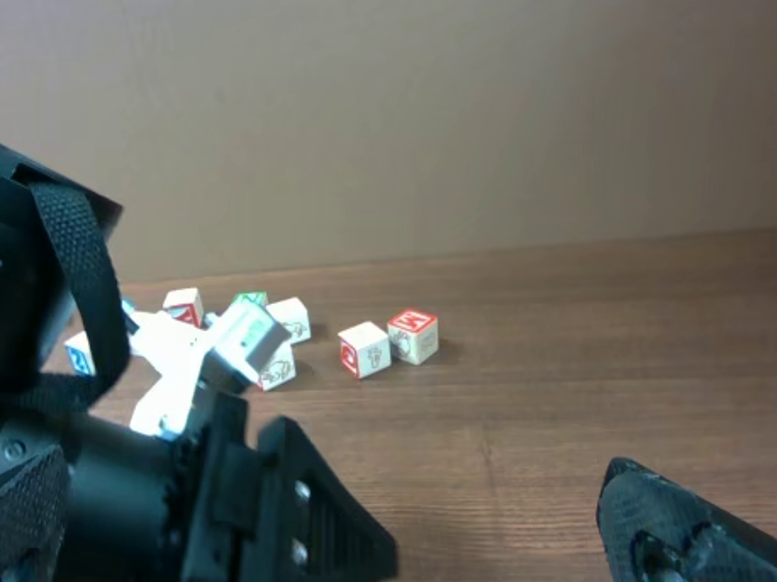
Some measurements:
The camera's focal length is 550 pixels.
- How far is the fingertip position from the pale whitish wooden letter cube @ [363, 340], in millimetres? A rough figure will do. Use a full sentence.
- The distance separating the pale whitish wooden letter cube @ [363, 340] from the fingertips is 337 mm.
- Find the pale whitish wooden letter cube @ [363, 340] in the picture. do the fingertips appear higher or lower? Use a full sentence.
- In the picture, the fingertips appear lower than the pale whitish wooden letter cube @ [363, 340].
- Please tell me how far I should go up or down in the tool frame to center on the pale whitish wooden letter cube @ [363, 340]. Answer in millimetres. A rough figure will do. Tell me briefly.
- Move 149 mm down.
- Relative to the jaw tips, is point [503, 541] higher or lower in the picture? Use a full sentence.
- In the picture, point [503, 541] appears lower than the jaw tips.
